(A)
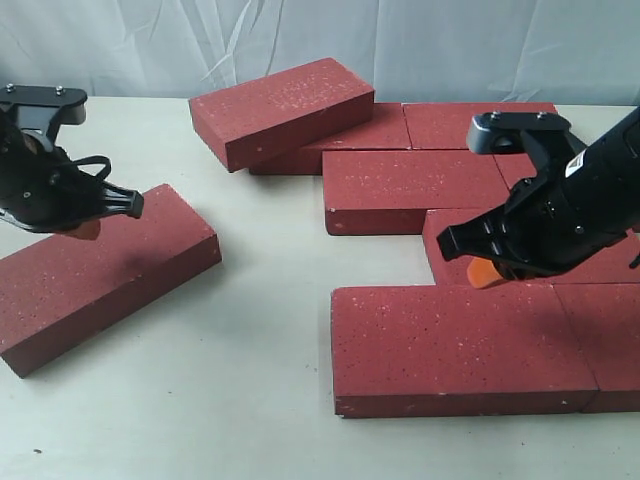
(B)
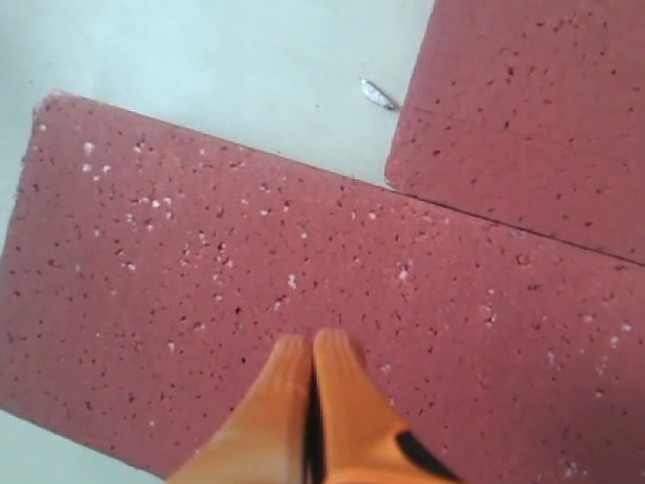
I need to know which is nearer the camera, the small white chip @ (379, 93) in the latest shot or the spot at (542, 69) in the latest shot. spot at (542, 69) in the latest shot
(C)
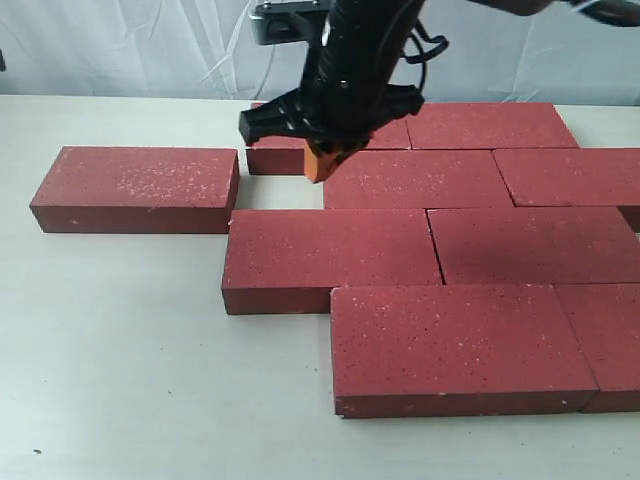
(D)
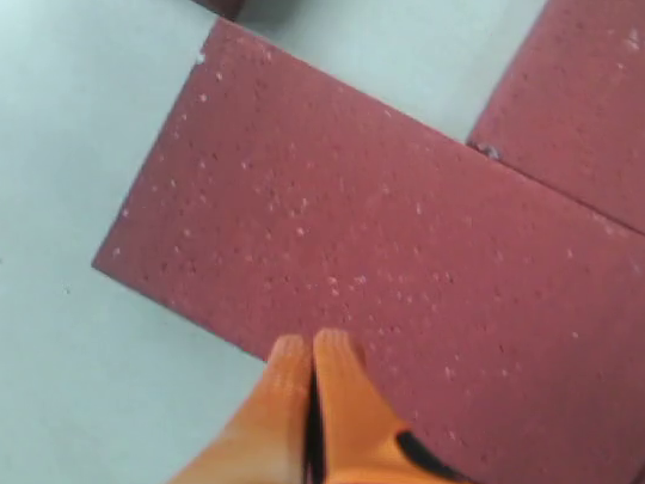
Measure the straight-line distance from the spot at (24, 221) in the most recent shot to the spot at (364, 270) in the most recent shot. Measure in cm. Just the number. 18.2
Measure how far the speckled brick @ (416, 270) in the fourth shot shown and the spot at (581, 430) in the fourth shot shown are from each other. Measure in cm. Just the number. 9.0
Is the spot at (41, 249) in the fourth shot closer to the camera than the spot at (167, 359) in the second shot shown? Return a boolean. false
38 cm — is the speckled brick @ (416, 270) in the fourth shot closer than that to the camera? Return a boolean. true
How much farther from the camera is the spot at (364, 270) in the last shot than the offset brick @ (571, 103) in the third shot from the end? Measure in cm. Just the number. 6.6
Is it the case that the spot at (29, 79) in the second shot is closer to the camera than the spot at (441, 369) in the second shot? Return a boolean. false
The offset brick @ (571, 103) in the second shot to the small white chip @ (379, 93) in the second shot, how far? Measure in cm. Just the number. 7.9
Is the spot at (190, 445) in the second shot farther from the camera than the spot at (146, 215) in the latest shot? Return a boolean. false
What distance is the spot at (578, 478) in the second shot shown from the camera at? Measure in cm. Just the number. 18.1
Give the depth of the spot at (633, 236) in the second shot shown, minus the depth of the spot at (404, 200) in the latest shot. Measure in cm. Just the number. -6.2
